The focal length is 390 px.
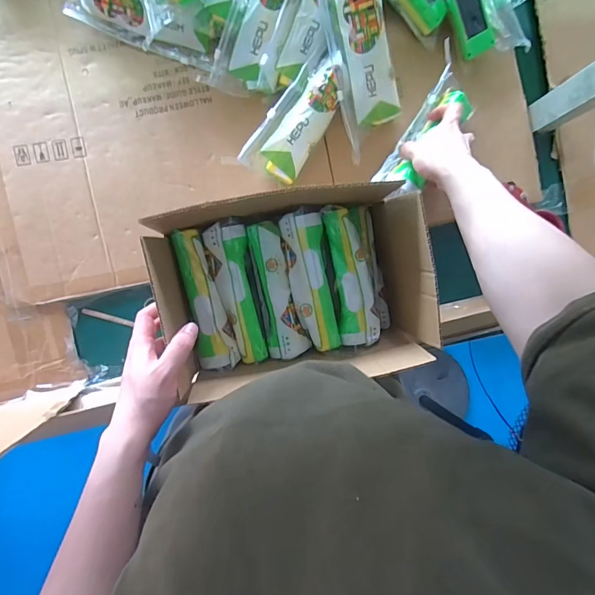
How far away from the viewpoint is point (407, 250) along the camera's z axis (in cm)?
43.3

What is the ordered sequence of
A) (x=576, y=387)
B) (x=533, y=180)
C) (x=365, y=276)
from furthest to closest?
1. (x=533, y=180)
2. (x=365, y=276)
3. (x=576, y=387)

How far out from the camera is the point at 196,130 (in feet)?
1.804

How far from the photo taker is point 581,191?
22.88 inches

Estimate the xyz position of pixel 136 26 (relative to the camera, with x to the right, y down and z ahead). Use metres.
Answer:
(-0.217, -0.365, 0.520)

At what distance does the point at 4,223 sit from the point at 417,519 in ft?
1.976

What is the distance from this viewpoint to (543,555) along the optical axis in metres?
0.156

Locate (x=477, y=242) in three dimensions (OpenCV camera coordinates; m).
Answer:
(0.173, -0.052, 0.371)

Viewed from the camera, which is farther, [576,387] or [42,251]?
[42,251]

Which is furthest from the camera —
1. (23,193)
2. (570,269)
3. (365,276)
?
(23,193)

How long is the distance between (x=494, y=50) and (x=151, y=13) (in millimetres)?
470

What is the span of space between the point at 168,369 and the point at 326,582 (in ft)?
0.777

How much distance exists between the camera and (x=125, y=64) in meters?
0.544

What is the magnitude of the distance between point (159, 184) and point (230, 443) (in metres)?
0.409

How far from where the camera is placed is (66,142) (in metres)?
0.537

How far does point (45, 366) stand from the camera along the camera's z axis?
0.542 meters

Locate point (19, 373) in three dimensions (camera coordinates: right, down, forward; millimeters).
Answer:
(-392, 107, 544)

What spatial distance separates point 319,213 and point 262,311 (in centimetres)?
13.7

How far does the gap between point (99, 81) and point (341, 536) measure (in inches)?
24.64

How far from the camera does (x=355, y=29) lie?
0.470 m

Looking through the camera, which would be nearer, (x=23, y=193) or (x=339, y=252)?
(x=339, y=252)

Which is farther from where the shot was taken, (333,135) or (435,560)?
(333,135)

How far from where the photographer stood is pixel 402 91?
22.27 inches
